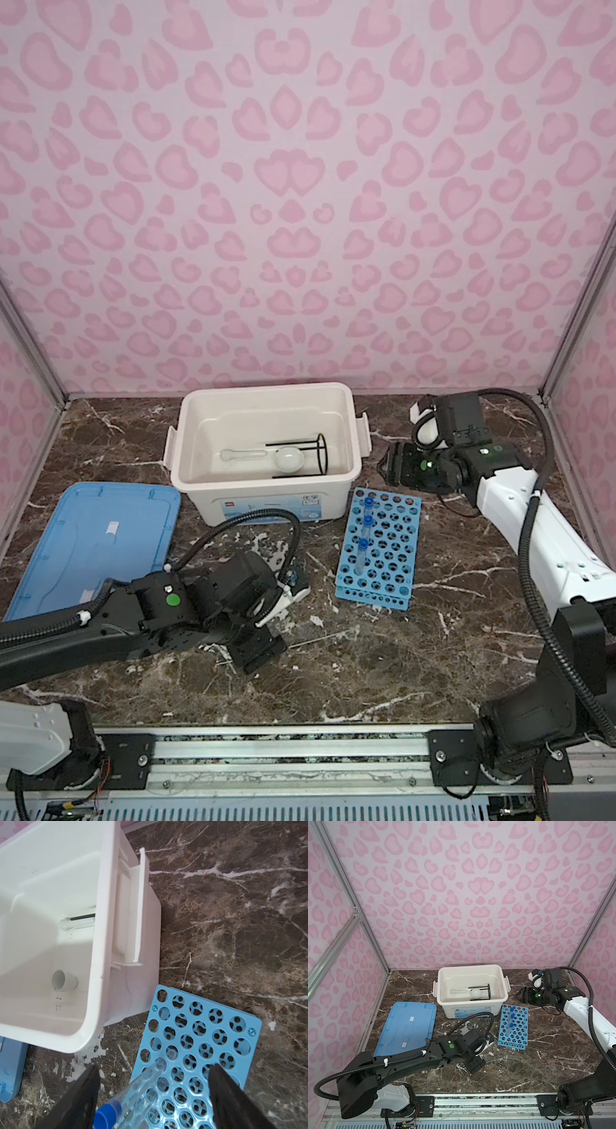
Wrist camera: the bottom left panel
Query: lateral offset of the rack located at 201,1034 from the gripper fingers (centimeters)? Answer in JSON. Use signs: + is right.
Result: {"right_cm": 6.1}
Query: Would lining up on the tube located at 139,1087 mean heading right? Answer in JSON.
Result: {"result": false}
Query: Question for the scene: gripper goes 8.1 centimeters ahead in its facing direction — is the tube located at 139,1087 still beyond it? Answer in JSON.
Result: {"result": false}
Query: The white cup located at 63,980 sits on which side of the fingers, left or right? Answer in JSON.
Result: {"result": "left"}
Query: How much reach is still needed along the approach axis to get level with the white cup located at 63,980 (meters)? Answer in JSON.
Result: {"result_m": 0.247}
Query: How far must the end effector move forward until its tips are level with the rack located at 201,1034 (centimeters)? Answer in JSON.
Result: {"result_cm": 9.5}
